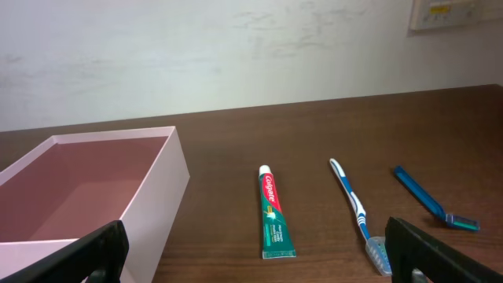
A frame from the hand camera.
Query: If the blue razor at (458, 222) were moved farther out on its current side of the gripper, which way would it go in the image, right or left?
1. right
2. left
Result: 1
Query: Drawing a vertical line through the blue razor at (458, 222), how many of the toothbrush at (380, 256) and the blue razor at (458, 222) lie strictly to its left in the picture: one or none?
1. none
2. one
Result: 2
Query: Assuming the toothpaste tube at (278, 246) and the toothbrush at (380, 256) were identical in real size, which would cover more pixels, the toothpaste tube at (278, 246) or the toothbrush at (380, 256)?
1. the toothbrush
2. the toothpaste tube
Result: 1
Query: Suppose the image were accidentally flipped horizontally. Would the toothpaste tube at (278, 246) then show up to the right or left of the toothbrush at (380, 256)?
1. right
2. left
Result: 1
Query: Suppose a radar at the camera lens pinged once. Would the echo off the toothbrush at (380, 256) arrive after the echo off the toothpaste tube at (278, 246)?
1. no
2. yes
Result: 1
